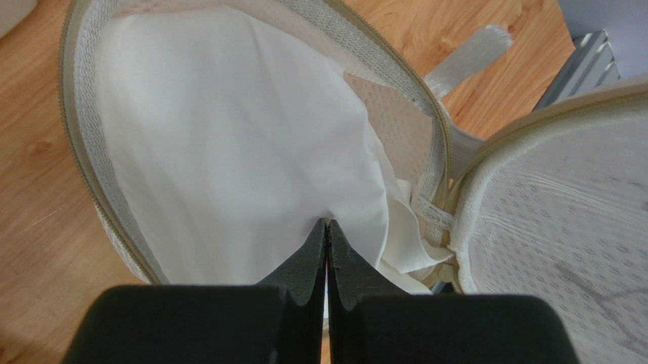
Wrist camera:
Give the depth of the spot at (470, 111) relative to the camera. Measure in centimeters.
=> 30.0
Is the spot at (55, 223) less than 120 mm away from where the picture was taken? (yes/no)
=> no
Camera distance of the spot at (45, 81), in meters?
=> 0.159
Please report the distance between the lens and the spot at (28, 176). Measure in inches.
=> 6.3
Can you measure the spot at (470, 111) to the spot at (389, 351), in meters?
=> 0.309
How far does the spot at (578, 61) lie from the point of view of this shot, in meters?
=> 0.377
